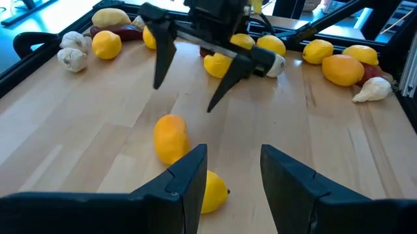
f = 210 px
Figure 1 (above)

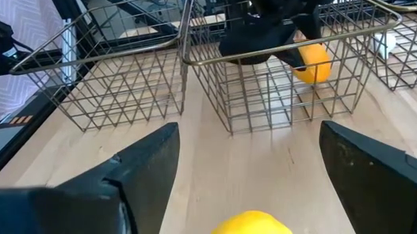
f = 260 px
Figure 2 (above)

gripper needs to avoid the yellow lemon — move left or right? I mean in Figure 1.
right
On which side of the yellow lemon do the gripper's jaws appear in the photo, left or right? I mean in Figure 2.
left
